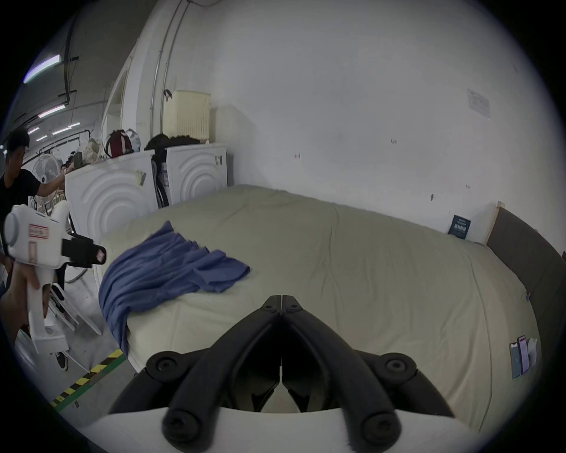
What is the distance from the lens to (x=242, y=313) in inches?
12.08

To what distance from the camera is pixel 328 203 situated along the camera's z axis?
0.98m

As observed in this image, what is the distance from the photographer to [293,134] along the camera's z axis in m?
1.09

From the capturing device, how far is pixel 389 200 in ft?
3.11

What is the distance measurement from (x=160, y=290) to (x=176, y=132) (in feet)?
4.09

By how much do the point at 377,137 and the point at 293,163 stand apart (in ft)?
2.04

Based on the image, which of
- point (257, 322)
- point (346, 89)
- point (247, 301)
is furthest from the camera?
point (346, 89)

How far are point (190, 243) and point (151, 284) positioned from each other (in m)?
0.19

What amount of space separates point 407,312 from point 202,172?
1352 mm

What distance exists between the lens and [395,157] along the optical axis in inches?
32.96

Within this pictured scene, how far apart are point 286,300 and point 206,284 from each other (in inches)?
12.46

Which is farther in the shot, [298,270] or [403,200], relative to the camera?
[403,200]

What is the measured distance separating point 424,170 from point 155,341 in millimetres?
1387

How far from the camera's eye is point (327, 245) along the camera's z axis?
1.803 ft

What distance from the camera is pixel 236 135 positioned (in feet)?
4.29

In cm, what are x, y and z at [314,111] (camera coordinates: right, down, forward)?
(21.7, -78.9, 95.8)

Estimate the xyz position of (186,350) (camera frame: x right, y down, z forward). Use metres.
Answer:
(-0.173, 0.220, 0.212)

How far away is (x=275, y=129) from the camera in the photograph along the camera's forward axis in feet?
3.74

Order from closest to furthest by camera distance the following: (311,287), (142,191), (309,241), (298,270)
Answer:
(311,287), (298,270), (309,241), (142,191)

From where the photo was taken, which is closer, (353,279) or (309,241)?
(353,279)

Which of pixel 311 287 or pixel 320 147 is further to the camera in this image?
pixel 320 147

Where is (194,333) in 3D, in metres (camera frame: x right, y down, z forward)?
(-0.168, 0.202, 0.248)

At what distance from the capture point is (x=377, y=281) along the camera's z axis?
394 mm
